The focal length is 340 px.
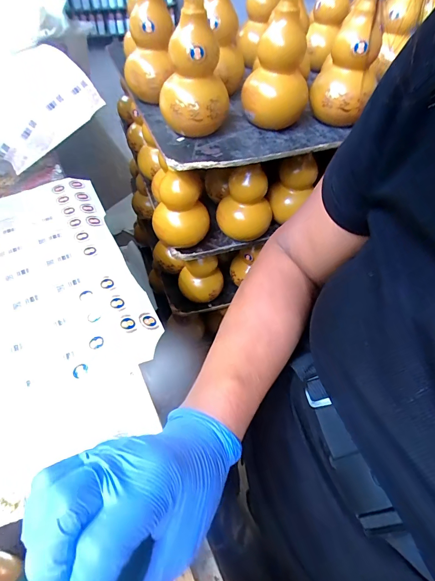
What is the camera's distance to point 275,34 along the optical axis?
1.522 ft

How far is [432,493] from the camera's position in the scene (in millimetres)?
176

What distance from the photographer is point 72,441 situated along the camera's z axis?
31.6cm

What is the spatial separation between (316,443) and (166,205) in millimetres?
426

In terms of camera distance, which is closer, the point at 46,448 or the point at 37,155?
the point at 46,448

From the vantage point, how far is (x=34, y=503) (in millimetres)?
152

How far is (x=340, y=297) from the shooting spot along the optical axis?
0.236m

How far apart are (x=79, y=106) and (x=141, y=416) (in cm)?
52.4

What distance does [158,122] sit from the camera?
1.834 feet

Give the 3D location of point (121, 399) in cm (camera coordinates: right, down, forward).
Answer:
(-9.5, 10.8, 33.7)

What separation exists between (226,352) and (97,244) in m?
0.282

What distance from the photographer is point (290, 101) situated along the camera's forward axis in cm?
54.2

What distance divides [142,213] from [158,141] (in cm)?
43.3

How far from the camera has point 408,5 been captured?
24.73 inches

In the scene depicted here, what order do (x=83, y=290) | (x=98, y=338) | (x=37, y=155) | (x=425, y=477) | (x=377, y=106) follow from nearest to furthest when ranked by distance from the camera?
(x=425, y=477) < (x=377, y=106) < (x=98, y=338) < (x=83, y=290) < (x=37, y=155)

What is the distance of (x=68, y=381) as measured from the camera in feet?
1.158

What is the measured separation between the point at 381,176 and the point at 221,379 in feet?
0.589

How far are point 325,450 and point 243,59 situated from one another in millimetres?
641

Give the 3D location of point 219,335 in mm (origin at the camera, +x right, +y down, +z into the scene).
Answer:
(1, 41, 311)

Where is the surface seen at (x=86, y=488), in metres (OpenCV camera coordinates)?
(-0.059, 0.089, 0.154)

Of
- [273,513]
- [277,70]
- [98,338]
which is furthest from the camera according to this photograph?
[277,70]

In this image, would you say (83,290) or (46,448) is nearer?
(46,448)
